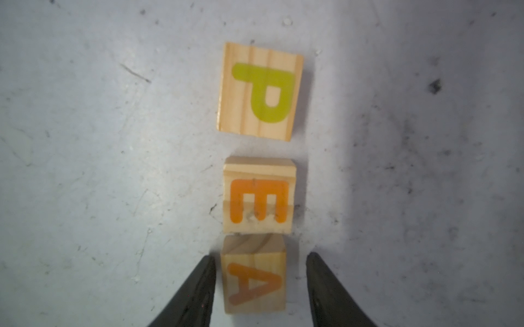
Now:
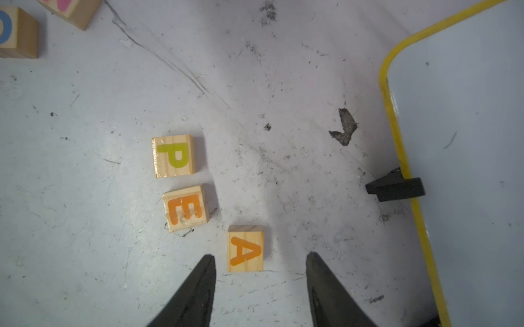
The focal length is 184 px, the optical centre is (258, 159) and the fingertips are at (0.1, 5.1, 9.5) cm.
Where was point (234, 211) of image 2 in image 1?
[325, 218]
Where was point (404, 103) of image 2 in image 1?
out of view
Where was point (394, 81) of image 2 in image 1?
out of view
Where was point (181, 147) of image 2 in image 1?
[281, 81]
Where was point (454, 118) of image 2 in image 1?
out of view
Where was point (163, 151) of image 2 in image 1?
[244, 79]
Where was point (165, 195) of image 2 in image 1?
[229, 167]
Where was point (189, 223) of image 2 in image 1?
[260, 227]
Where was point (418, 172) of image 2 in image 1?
out of view
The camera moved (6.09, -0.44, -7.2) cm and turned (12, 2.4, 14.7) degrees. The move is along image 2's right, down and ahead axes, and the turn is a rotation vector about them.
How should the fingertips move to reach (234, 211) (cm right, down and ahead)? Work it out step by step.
Match in image 1: (325, 218)
Lens distortion: small
Without the rotation = (325, 218) rotated by (-12, -2.4, -14.7) degrees = (340, 242)
Shift in x = 340 - 234 = 106 px
Pixels from centre = 340 - 258 = 82 px
Depth = (focal length · move right - pixels from centre · move ahead) / shift = (184 · 6.09 - 82 · (-7.2)) / 106 = (1120.56 - (-590.4)) / 106 = 1710.96 / 106 = 16.1 cm
Right of the camera ≈ -2.2 cm
Down from the camera ≈ 4.3 cm
Offset = (right, down, depth) - fingertips = (-2.2, 4.3, 16.1) - (0.1, 5.1, 9.5) = (-2.3, -0.8, 6.6) cm
Between the fingers? no
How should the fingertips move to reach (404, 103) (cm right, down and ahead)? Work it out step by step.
Match in image 1: out of view, so can't triangulate
Depth ≈ 14.8 cm
Right of the camera ≈ 11.8 cm
Down from the camera ≈ -4.2 cm
Offset = (right, down, depth) - fingertips = (11.8, -4.2, 14.8) - (0.1, 5.1, 9.5) = (11.7, -9.3, 5.3) cm
Between the fingers? no
